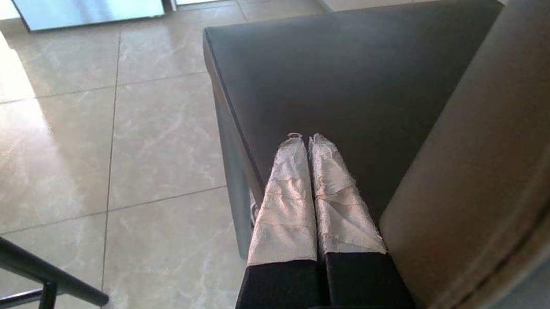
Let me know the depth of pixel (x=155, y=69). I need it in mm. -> about 1398 millimeters
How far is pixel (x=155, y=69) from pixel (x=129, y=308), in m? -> about 0.980 meters
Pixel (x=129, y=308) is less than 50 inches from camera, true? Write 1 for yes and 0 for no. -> 1
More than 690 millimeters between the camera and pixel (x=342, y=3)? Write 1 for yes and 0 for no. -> 1
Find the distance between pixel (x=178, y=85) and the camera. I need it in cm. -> about 132.6 centimeters
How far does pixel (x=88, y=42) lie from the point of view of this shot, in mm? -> about 1564 millimeters
